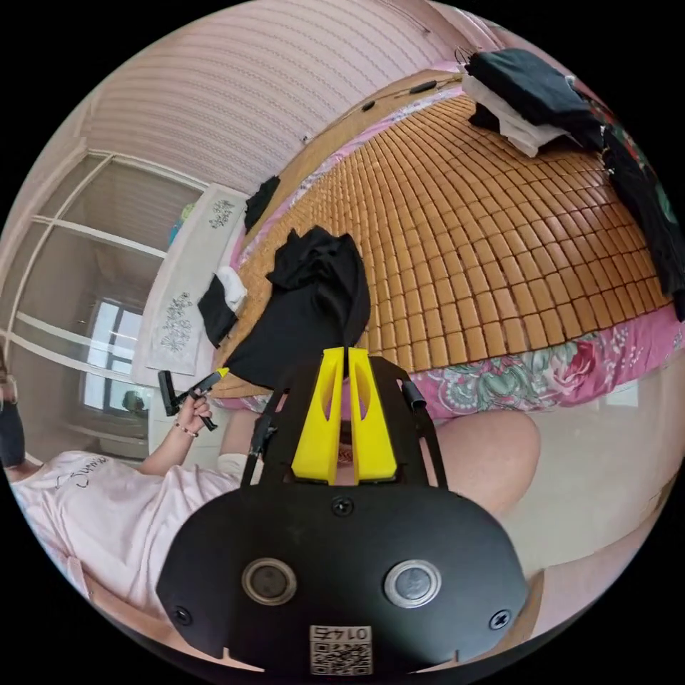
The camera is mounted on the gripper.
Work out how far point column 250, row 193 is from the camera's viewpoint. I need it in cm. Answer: around 157.7 centimetres
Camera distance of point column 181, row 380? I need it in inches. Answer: around 41.5 inches
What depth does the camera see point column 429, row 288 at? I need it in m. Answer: around 0.274 metres
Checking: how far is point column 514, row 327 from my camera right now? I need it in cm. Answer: around 18.6 centimetres
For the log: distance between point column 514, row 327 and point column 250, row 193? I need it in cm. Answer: around 242.7 centimetres
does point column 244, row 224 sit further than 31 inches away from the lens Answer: yes
